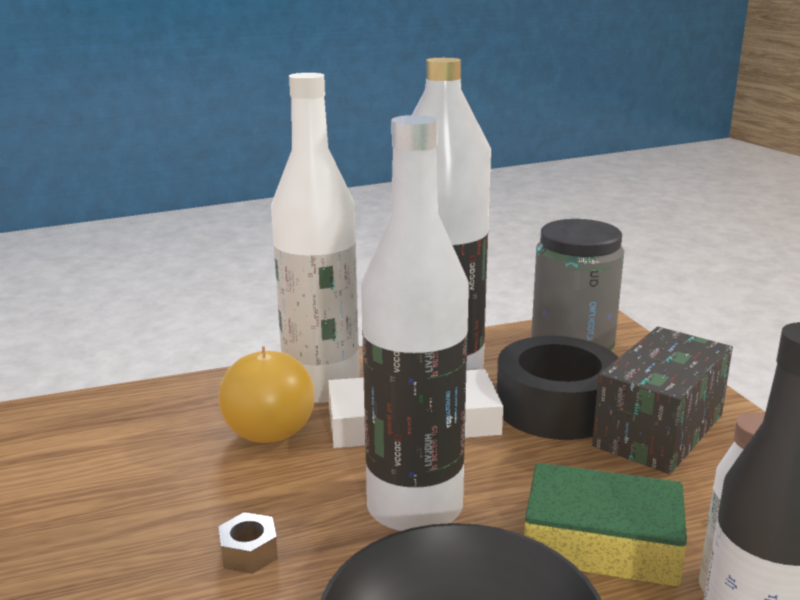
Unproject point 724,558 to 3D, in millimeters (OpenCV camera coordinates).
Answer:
(175, 139, 465)

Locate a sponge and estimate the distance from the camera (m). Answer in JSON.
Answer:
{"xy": [610, 522], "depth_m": 0.591}

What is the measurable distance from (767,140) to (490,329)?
4242mm

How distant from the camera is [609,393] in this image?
2.373ft

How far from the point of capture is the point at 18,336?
8.345ft

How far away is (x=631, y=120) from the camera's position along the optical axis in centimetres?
457.1

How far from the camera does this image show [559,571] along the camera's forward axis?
0.564 metres

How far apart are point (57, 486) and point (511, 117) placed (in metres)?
3.790

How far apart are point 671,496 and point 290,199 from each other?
39.6 centimetres

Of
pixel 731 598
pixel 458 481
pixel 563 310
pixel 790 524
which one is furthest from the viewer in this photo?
pixel 563 310

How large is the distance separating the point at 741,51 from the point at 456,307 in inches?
186.05

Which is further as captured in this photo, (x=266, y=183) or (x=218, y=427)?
(x=266, y=183)

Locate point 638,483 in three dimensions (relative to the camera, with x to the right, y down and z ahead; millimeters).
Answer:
(175, 135, 632)

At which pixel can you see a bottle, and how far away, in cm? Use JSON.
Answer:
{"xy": [315, 248], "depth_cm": 76.6}

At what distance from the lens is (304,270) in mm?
774

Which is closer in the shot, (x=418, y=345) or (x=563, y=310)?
(x=418, y=345)

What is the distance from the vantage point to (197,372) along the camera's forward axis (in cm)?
88.6

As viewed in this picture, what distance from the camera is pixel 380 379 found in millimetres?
606

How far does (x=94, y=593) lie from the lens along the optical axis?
1.932ft
